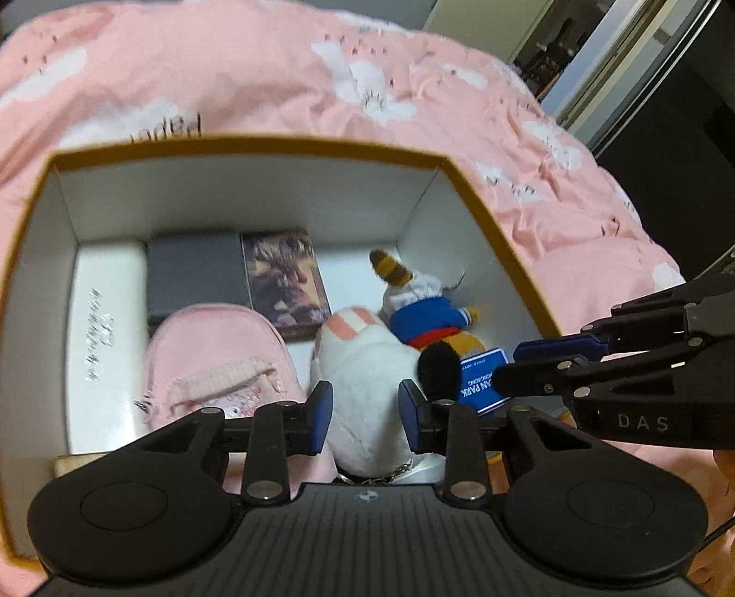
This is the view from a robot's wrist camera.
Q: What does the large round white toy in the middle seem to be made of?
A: It seems to be made of soft plush fabric.
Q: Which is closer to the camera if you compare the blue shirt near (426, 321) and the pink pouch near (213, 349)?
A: the pink pouch
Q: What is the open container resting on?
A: Pink patterned bedding
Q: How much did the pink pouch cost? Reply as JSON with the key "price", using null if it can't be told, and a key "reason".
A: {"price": null, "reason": "The photo doesn't show what the pouch cost."}
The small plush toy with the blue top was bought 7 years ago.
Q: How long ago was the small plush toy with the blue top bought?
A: 7 years ago
